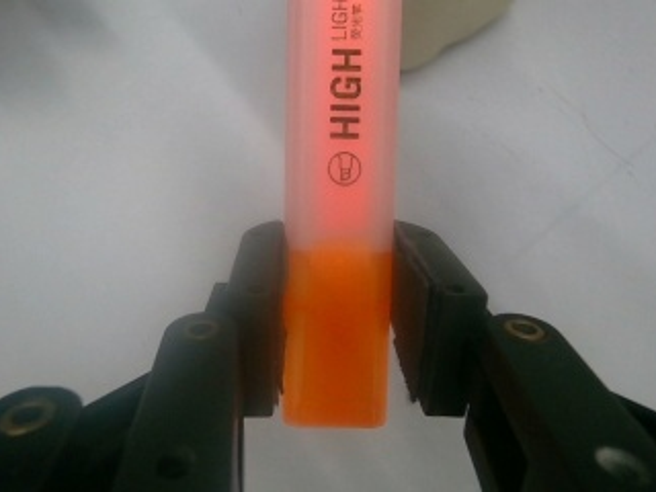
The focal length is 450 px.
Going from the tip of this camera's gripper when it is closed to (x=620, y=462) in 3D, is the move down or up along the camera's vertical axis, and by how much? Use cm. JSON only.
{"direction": "down", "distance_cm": 1.7}

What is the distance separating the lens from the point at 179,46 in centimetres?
20.8

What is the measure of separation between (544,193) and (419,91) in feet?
0.222

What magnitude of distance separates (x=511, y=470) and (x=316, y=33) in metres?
0.083

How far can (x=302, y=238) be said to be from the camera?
0.092 metres

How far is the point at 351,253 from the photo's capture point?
0.304ft

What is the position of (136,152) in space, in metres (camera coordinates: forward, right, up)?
(0.193, -0.085, 0.042)

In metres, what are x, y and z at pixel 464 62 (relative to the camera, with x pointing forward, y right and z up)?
(0.200, 0.060, 0.081)

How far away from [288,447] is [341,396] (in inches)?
3.08

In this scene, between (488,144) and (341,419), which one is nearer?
(341,419)

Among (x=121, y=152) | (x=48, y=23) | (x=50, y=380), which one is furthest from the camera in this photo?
(x=48, y=23)

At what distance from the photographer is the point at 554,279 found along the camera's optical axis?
0.568 ft

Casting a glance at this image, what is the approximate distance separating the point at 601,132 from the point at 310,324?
6.46 inches

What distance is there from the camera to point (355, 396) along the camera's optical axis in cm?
9.4

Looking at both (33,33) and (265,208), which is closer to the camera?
(265,208)

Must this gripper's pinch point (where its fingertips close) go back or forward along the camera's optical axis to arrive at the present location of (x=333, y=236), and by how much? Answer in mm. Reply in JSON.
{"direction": "back", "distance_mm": 21}

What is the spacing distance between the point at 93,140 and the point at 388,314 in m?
0.167

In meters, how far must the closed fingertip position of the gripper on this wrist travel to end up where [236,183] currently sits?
0.092

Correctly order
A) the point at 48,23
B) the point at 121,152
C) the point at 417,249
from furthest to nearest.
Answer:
the point at 48,23, the point at 121,152, the point at 417,249

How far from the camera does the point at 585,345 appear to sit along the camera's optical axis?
0.166m

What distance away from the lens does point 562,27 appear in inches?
8.03

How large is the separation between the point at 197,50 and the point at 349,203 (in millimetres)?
158

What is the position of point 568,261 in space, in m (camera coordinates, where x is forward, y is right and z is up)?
(0.175, 0.091, -0.006)

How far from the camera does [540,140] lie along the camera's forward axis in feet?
0.621

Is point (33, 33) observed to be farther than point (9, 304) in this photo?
Yes

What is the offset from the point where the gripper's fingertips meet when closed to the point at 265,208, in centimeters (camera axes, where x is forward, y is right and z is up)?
(7.1, -2.8, 2.2)

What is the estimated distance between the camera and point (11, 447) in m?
0.050
